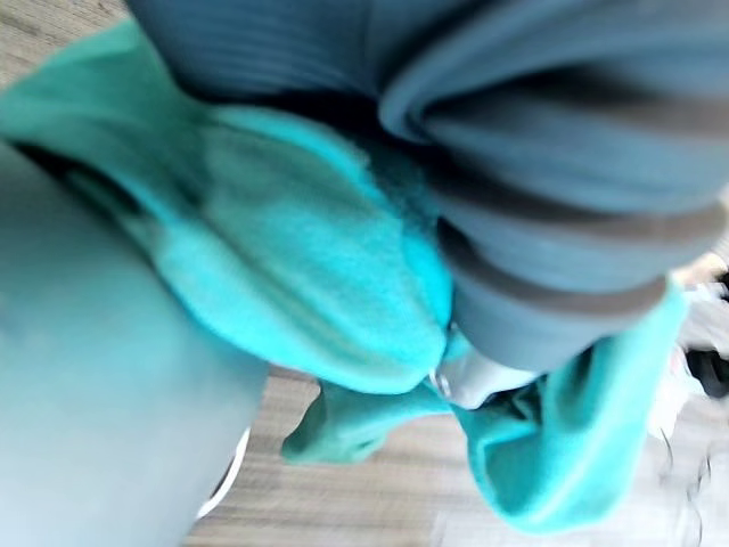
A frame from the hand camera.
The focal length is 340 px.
The spot at pixel (121, 318) is at a depth of 8.7 cm.
The camera is separated from the spot at pixel (556, 327) by 7.7 cm.
For the spot at pixel (401, 107) versus the spot at pixel (107, 483), the deeper object is the spot at pixel (107, 483).
Looking through the camera, the spot at pixel (57, 435) is about 8.2 cm away.
